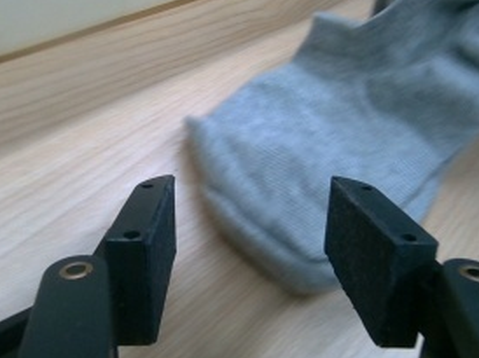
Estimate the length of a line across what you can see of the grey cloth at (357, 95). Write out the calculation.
True size ≈ 8.4 cm
Endpoints: (310, 37), (434, 190)
Size in pixels = sqrt((434 - 310)^2 + (190 - 37)^2) = 197 px
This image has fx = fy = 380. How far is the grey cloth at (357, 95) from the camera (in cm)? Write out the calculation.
Distance = focal length * true size / size in pixels = 380 * 8.4 / 197 = 16.2 cm
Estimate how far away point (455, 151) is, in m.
0.150
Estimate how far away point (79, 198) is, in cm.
12.4
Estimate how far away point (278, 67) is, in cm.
17.4
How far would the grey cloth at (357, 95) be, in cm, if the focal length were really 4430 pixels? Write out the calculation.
Distance = focal length * true size / size in pixels = 4430 * 8.4 / 197 = 188.9 cm
